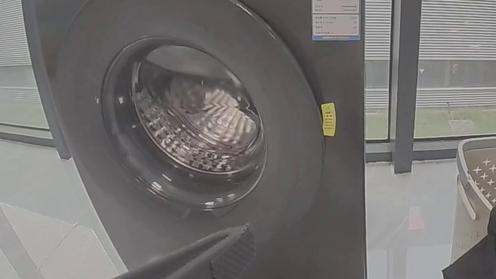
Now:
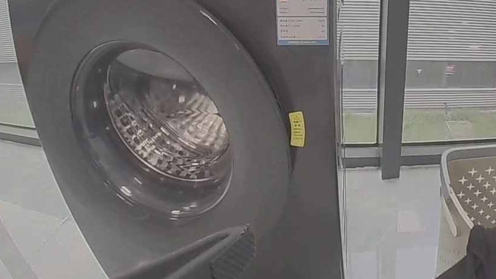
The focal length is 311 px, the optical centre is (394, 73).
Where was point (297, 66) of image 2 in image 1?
[329, 60]
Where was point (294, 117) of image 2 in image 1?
[326, 108]
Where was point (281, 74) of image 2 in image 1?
[314, 68]
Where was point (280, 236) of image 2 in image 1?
[307, 224]
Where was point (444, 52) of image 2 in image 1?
[446, 51]
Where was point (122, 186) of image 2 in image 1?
[153, 181]
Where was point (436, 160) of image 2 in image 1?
[448, 153]
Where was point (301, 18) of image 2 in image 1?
[335, 16]
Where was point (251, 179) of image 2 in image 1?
[284, 168]
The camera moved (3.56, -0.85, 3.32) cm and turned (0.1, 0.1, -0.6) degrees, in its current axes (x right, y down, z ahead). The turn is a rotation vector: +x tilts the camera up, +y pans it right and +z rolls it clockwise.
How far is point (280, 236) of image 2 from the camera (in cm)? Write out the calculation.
Same point in image 1: (307, 224)
Lens distortion: too large to triangulate
Depth ~ 47.4 cm
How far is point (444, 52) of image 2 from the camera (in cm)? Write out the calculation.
Same point in image 1: (446, 51)
Lens distortion: small
With the camera's turn undone = (446, 51) rotated by (-0.1, -0.1, 0.6) degrees = (446, 52)
Disparity in x = 446 - 444 = 2 px, too small to triangulate
Depth ~ 110.9 cm
